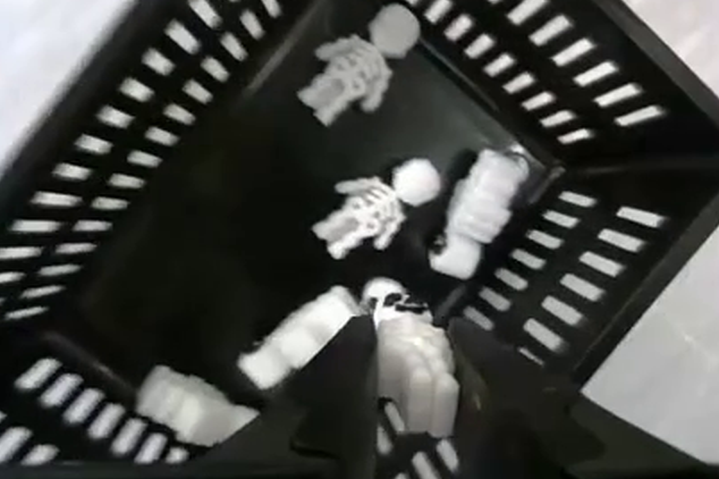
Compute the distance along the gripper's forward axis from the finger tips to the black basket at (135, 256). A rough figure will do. 5 centimeters.
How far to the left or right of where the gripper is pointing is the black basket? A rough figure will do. Left by 7 centimeters.
